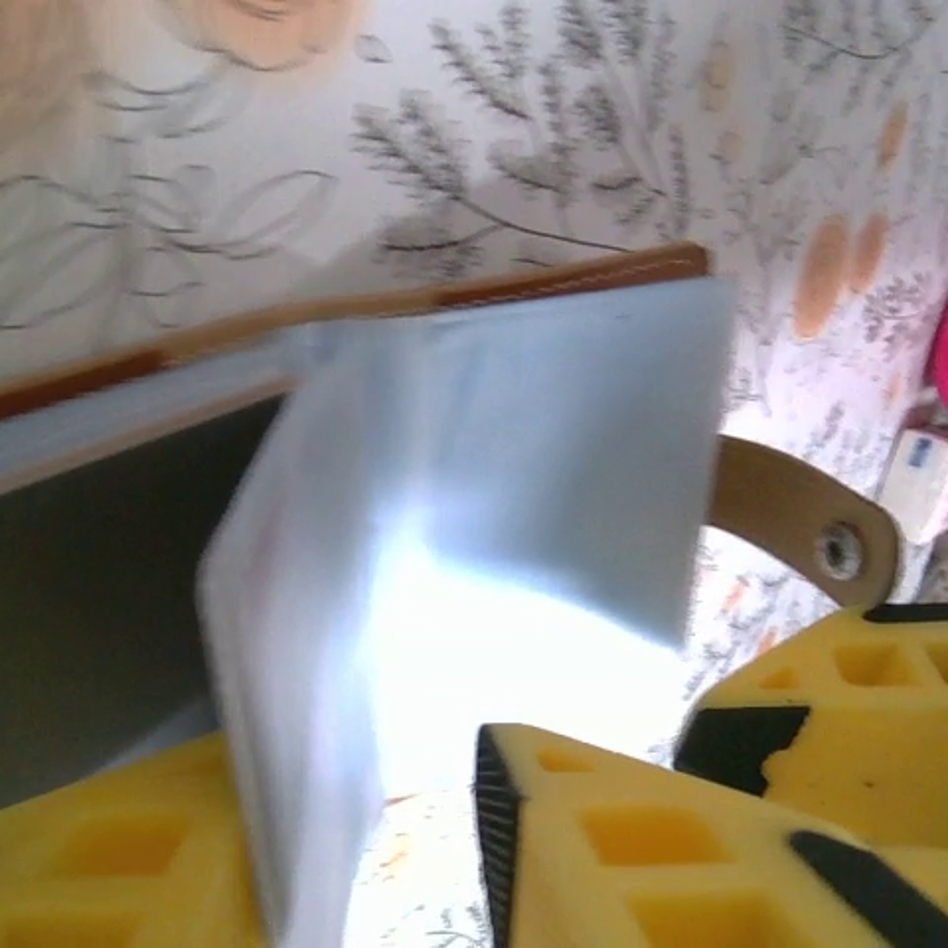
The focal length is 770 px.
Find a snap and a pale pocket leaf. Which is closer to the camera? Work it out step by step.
Snap: at (840, 552), depth ≈ 14.6 cm
Pale pocket leaf: at (324, 593), depth ≈ 10.2 cm
Depths: 10.2 < 14.6
Closer to the camera: pale pocket leaf
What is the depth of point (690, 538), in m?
0.146
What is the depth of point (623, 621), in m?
0.151
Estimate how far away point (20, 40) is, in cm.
7.8
